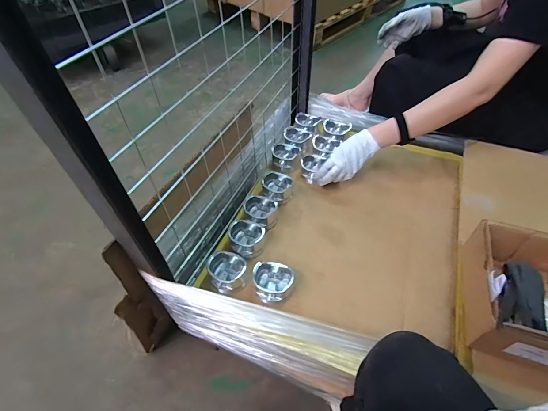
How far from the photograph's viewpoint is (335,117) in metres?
0.944

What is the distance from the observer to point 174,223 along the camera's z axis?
21.74 inches

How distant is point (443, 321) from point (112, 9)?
2.029 metres

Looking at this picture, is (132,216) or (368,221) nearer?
(132,216)

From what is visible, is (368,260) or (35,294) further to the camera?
(35,294)

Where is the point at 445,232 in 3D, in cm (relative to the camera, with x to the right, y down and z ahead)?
(36.3, 5.7, 67.3)

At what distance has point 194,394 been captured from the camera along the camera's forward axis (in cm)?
75.0

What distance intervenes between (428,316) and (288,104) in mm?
629

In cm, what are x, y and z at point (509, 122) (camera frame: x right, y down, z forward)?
(63.9, -22.5, 86.0)

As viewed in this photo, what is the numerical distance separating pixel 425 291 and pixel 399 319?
0.079 m

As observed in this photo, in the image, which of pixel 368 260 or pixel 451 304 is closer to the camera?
pixel 451 304

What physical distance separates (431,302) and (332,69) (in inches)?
59.50

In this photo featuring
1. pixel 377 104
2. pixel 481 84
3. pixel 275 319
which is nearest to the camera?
pixel 275 319

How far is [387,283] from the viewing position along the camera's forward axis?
0.640 meters

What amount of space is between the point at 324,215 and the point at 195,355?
1.563 ft

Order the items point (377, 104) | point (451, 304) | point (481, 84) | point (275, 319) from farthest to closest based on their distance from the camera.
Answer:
point (377, 104)
point (481, 84)
point (451, 304)
point (275, 319)

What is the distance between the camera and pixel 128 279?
504mm

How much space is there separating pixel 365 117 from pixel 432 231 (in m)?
0.399

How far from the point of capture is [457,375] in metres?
0.336

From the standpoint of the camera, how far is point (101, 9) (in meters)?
1.641

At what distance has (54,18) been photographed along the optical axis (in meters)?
1.515

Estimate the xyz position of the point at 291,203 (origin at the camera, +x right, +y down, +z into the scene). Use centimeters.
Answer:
(4.4, -0.5, 77.4)

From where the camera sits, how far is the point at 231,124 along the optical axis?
0.629 metres
